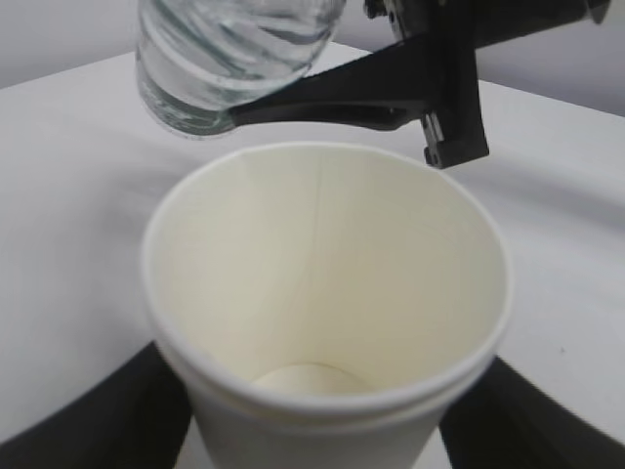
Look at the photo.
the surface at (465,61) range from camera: 7 inches
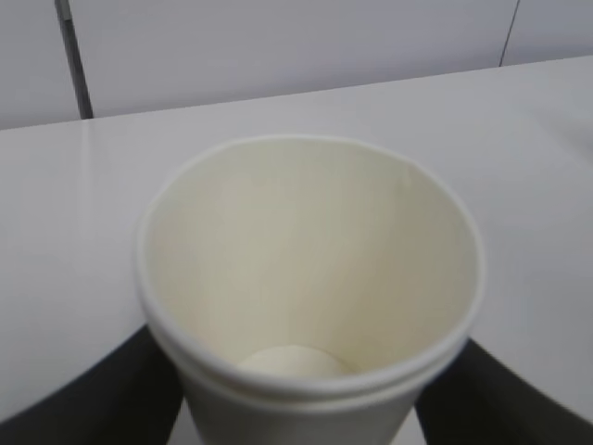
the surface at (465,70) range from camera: 18 inches
